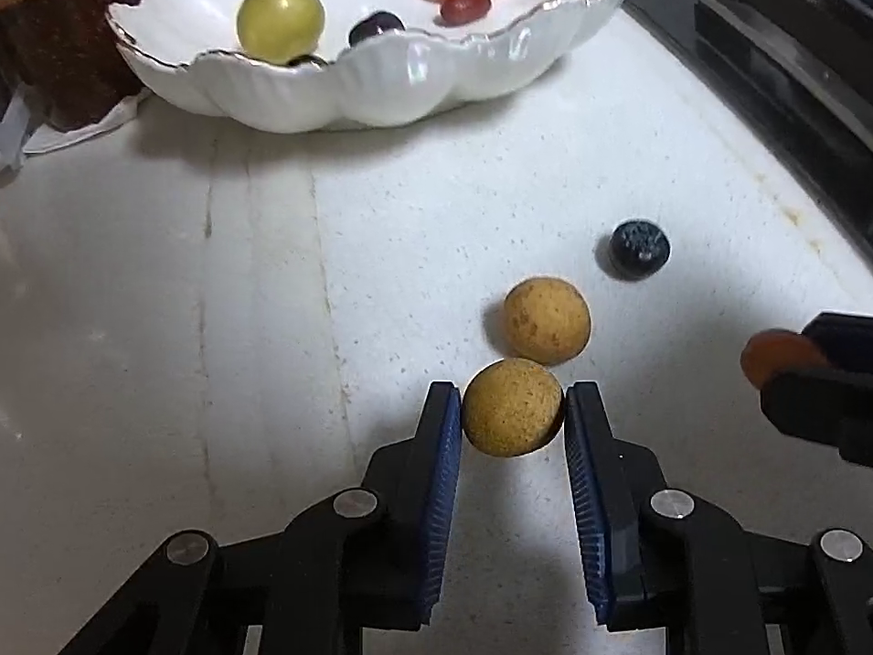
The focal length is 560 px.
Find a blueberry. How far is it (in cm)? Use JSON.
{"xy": [638, 249], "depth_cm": 18.9}
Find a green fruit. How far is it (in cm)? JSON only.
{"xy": [280, 20], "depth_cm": 24.8}
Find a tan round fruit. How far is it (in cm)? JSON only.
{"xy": [510, 407], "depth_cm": 11.1}
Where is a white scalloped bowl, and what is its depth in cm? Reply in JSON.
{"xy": [426, 73], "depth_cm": 19.0}
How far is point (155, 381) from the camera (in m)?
0.16
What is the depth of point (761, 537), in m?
0.07
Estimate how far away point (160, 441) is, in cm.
15.0
